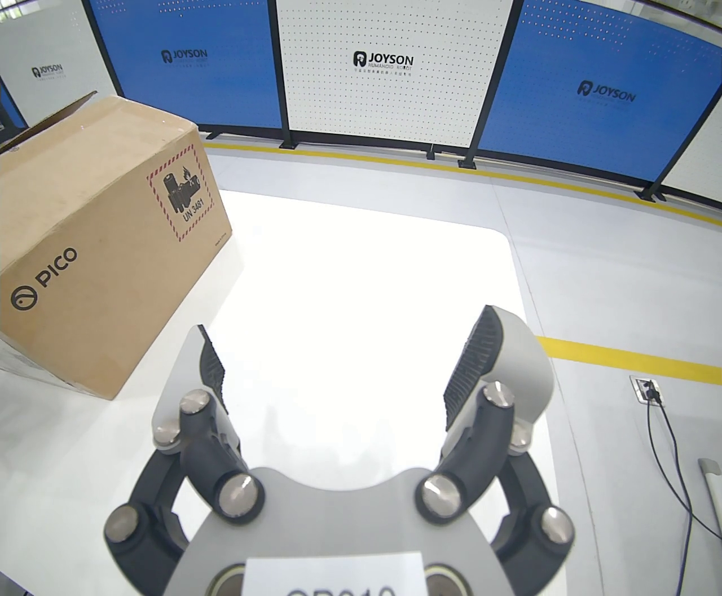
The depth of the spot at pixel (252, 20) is 1.73 metres.
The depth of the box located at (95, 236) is 0.23 metres.
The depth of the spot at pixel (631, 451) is 0.78 metres.
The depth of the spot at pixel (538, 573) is 0.06 metres.
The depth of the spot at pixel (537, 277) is 1.34 metres.
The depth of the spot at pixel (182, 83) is 2.06 metres.
